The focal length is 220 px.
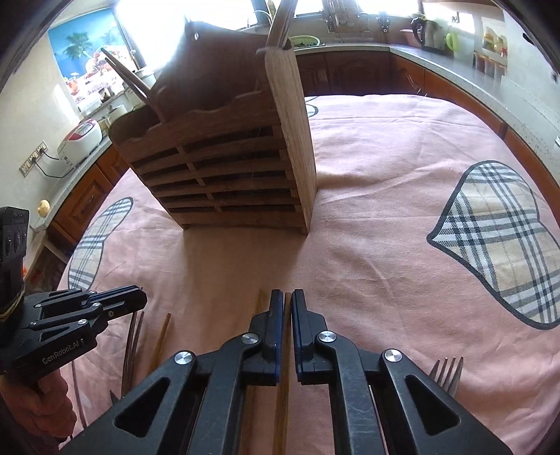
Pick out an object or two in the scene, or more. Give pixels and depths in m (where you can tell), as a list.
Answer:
- slatted wooden holder (224, 164): 0.134 m
- pink cloth (378, 217): 0.167 m
- fork (454, 382)
- brown wooden chopstick (284, 395): 0.107 m

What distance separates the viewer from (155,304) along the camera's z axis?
0.552 ft

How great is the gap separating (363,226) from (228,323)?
129 mm

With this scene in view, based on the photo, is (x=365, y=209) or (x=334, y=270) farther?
(x=365, y=209)

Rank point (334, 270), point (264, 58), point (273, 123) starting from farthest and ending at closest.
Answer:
1. point (334, 270)
2. point (273, 123)
3. point (264, 58)

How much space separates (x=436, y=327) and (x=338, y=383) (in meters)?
0.10

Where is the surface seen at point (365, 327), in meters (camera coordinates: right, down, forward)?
(0.051, 0.055, 0.122)

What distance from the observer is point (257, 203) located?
0.525 feet

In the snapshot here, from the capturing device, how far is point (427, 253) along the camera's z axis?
0.14 metres

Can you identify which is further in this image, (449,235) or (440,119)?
(440,119)

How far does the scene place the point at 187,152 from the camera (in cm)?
12.8

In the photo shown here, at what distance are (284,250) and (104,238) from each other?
12.10 inches

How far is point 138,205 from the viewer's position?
0.28 m

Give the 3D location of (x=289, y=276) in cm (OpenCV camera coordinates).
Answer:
(0.4, 2.7, 15.7)

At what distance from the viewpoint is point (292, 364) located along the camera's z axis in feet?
0.39

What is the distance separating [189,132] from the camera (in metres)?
0.11

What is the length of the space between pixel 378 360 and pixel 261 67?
0.13 m

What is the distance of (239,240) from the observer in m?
0.19
